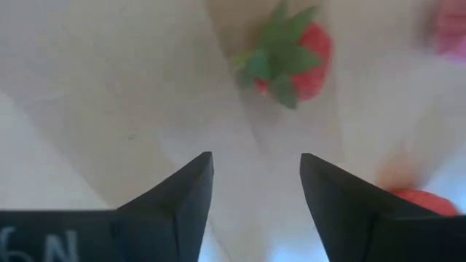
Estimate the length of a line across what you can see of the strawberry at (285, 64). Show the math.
True size ≈ 3.7 cm
Edge pixels: (262, 92), (318, 25)
Size in the image = sqrt((318 - 262)^2 + (92 - 25)^2) = 87 px
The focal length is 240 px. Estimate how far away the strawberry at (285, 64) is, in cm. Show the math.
Depth = focal length * true size / size in the image = 240 * 3.7 / 87 = 10.2 cm
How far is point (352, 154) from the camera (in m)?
0.144
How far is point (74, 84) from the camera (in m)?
0.099
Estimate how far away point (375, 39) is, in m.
0.111
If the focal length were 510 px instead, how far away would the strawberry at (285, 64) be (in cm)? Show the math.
Depth = focal length * true size / size in the image = 510 * 3.7 / 87 = 21.7 cm
